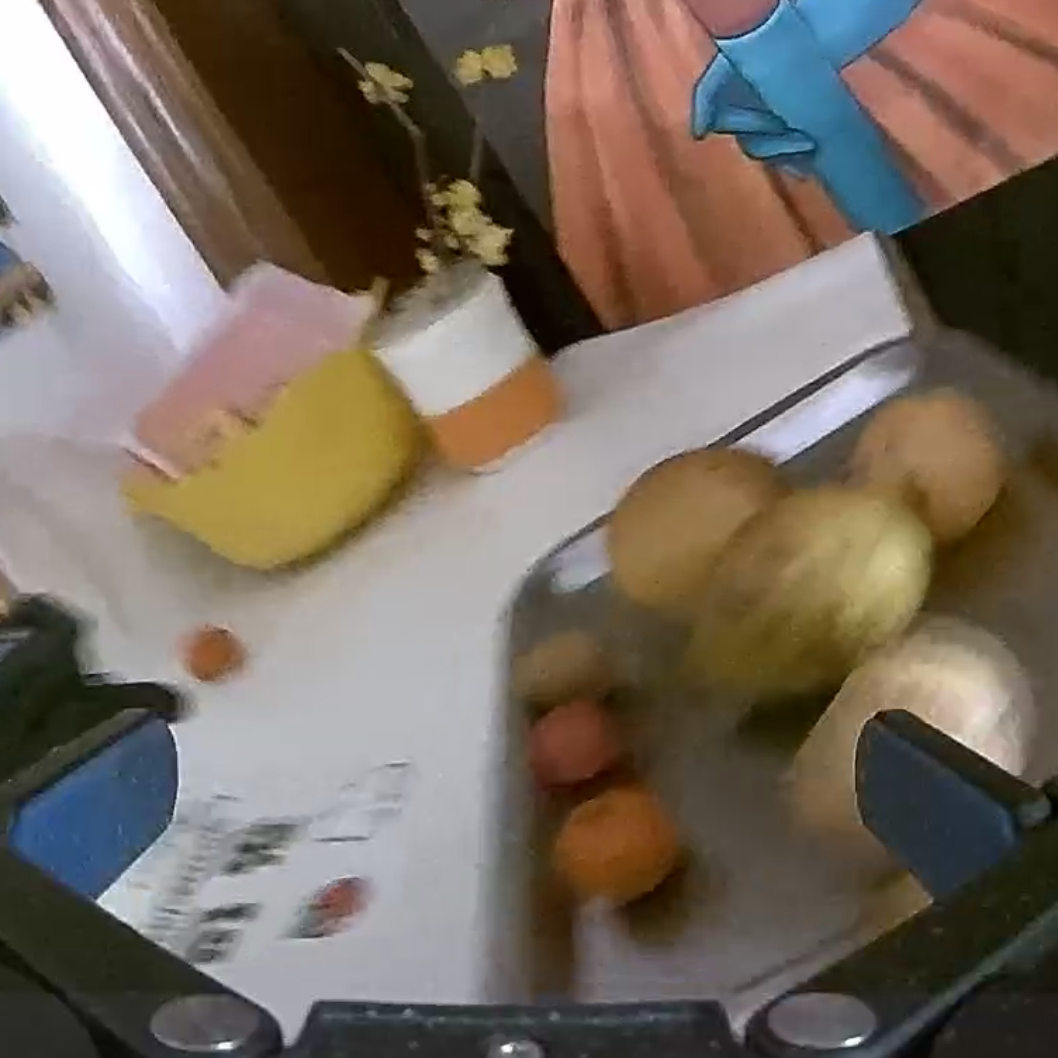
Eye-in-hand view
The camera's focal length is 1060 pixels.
Q1. If this photo were turned upside down, which would then appear lower in it: the orange-and-white cup or the larger tan fruit at pixel (680, 508)?
a. the larger tan fruit
b. the orange-and-white cup
A1. b

Q2. If a box is put right beside the orange-and-white cup on its left-hand side in the picture, is it horizontally closer to the larger tan fruit at pixel (680, 508) than the orange-and-white cup is?
a. no
b. yes
A2. a

Q3. With a depth crop keeping only points closer than some threshold, which of the larger tan fruit at pixel (680, 508) or the orange-and-white cup could be kept while the other is removed?
a. the orange-and-white cup
b. the larger tan fruit
A3. b

Q4. Which side edge of the image is the larger tan fruit at pixel (680, 508) not nearer to than the orange-and-white cup, left or right?
a. left
b. right
A4. a

Q5. If a robot cleared objects in order of distance from the camera, farthest first, would the larger tan fruit at pixel (680, 508) be cleared before the orange-and-white cup?
a. yes
b. no
A5. b

